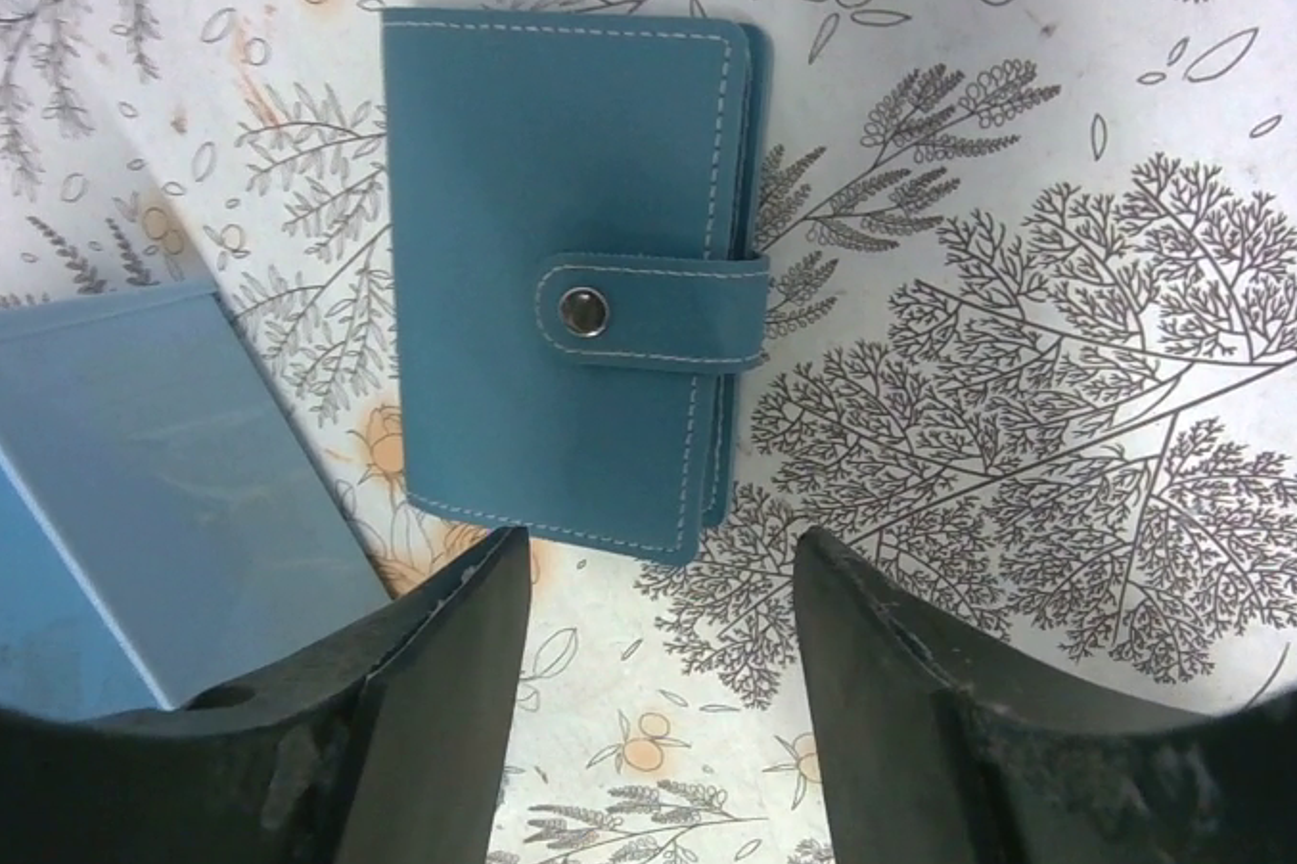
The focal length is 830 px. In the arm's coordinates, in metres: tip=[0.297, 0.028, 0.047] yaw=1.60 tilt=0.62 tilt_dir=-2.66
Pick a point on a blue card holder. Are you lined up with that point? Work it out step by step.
Blue card holder: pixel (573, 131)
Spot straight below the gripper: (691, 499)
Gap right in the image ≈ -0.022 m
Gap up in the image ≈ 0.071 m
Image right, in the arm's axes = (cos(yaw), sin(yaw)) = (cos(1.60), sin(1.60)) = (-0.029, 1.000)
Image up, in the arm's axes = (-sin(yaw), cos(yaw)) = (-1.000, -0.029)
Move = gap right × image right + gap up × image up = -0.022 × (-0.029, 1.000) + 0.071 × (-1.000, -0.029) = (-0.070, -0.024) m
New position = tip + move = (0.297, 0.028) + (-0.070, -0.024) = (0.227, 0.004) m
Length of the move = √((-0.070)² + (-0.024)²) = 0.074 m
Lined up (within 0.02 m)? 0.074 ≥ 0.02, so no
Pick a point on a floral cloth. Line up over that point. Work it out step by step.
Floral cloth: pixel (1110, 386)
Spot straight below the gripper: (691, 499)
Gap right in the image ≈ 0.078 m
Gap up in the image ≈ 0.024 m
Image right, in the arm's axes = (cos(yaw), sin(yaw)) = (cos(1.60), sin(1.60)) = (-0.029, 1.000)
Image up, in the arm's axes = (-sin(yaw), cos(yaw)) = (-1.000, -0.029)
Move = gap right × image right + gap up × image up = 0.078 × (-0.029, 1.000) + 0.024 × (-1.000, -0.029) = (-0.026, 0.077) m
New position = tip + move = (0.297, 0.028) + (-0.026, 0.077) = (0.271, 0.105) m
Length of the move = √((-0.026)² + 0.077²) = 0.081 m
Lined up to begin with (within 0.02 m)? 0.081 ≥ 0.02, so no
